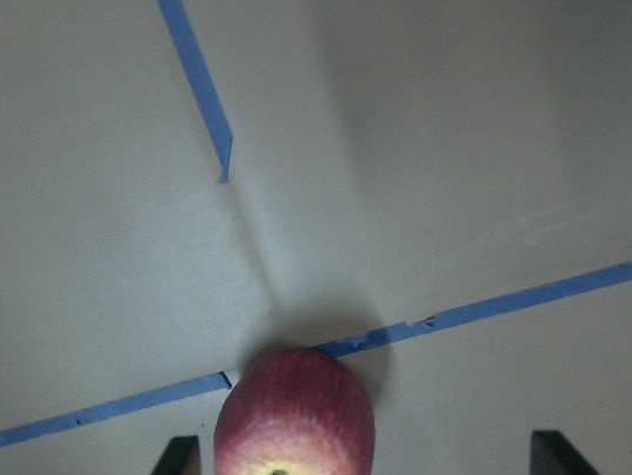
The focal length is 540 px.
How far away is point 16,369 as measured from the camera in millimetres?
291

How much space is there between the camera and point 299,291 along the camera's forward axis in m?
0.27

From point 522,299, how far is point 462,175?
7.0cm

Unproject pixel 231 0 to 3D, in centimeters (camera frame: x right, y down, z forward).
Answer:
(-3.5, -9.7, 22.5)

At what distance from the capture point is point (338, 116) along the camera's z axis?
0.24 m

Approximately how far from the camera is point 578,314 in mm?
263

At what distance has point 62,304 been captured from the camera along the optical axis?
0.905 feet

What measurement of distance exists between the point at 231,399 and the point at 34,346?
12.1 cm

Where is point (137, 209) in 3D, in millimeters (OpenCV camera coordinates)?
(-84, -13, 257)

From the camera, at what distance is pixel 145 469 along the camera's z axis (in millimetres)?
309

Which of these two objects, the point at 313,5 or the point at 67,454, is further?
the point at 67,454

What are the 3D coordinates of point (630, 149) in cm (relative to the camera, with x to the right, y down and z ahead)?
(13.7, -3.8, 23.6)

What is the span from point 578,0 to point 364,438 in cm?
20.2

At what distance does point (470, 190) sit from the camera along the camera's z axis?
24.6 cm

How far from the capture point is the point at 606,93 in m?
0.23

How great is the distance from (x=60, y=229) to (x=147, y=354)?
0.08 meters

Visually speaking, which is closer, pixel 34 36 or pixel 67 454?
pixel 34 36

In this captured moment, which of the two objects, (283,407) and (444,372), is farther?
(444,372)

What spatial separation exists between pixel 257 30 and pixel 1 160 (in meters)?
0.13

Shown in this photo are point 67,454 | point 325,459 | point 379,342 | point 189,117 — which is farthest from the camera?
point 67,454

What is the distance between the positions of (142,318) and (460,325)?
0.16m

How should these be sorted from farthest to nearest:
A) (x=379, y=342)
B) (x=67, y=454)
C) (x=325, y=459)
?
(x=67, y=454) > (x=379, y=342) > (x=325, y=459)

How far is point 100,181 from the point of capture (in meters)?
0.25
